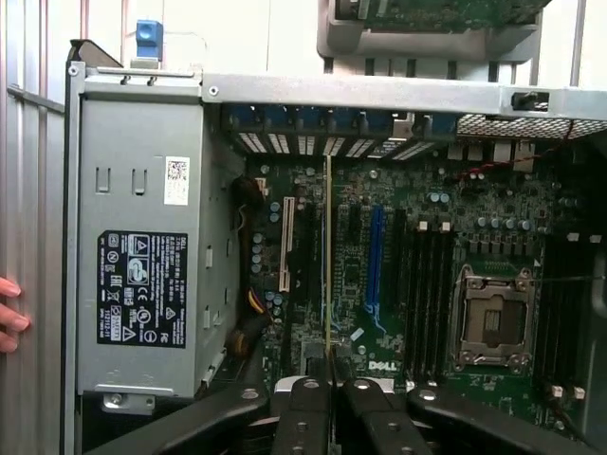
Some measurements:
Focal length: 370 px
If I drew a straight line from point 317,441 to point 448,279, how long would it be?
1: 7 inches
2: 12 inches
2: 12 inches
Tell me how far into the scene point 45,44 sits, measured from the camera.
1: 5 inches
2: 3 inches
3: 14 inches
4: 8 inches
3: 14 inches
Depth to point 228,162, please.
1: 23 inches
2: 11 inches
2: 11 inches
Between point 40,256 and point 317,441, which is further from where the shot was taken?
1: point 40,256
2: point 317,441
1: point 40,256
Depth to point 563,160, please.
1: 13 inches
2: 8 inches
1: 13 inches
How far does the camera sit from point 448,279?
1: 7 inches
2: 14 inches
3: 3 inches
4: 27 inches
2: 14 inches
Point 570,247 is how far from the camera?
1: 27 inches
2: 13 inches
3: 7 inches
2: 13 inches
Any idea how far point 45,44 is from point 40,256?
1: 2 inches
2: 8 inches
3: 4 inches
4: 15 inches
2: 8 inches
